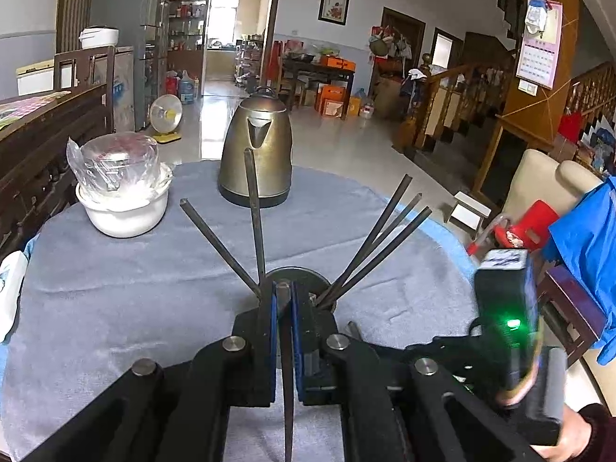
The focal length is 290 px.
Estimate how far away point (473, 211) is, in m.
1.670
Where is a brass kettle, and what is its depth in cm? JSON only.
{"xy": [259, 125], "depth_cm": 49.9}
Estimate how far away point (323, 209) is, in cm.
60.8
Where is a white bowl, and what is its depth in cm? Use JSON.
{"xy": [119, 224], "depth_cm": 41.3}
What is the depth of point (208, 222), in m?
0.520
